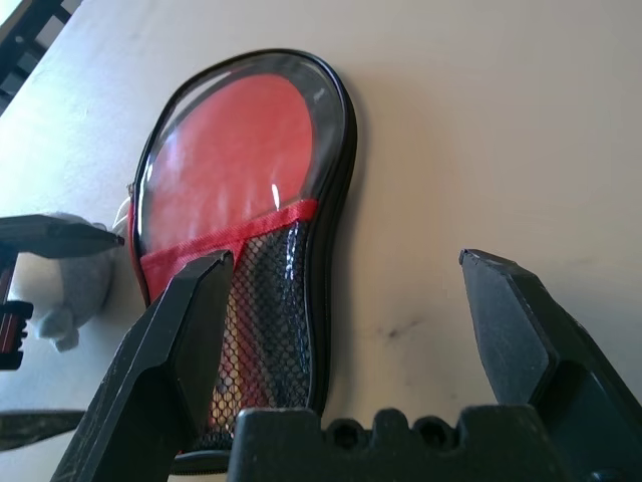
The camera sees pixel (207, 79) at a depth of 33 centimeters.
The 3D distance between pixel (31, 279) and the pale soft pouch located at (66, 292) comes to 2 centimeters.
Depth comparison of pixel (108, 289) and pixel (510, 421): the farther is pixel (108, 289).
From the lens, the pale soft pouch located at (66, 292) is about 25 centimeters away.
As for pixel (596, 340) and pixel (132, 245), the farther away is pixel (132, 245).
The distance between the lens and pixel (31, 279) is 24 centimeters.
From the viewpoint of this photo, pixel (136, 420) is 7 centimeters away.
